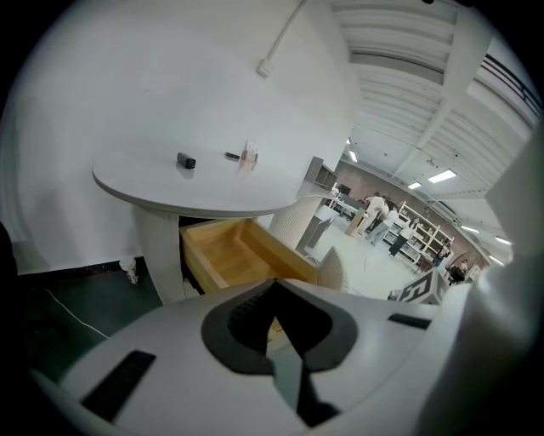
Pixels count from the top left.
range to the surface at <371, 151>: 10.5 feet
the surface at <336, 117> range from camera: 4.0 feet
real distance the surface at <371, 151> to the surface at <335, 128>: 10.5 feet
